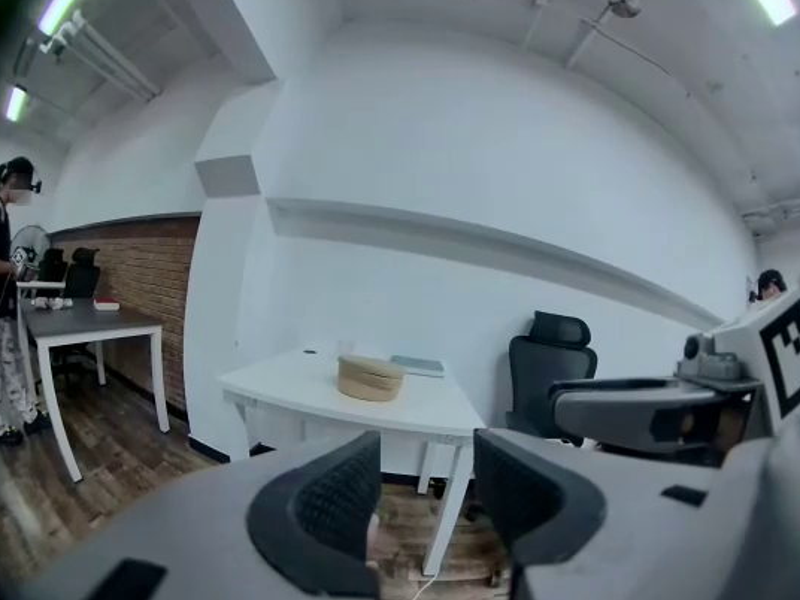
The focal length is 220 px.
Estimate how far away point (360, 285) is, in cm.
110.3
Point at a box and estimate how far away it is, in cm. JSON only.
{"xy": [370, 378], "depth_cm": 62.4}
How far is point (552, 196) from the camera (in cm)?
97.9
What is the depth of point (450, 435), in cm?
54.9
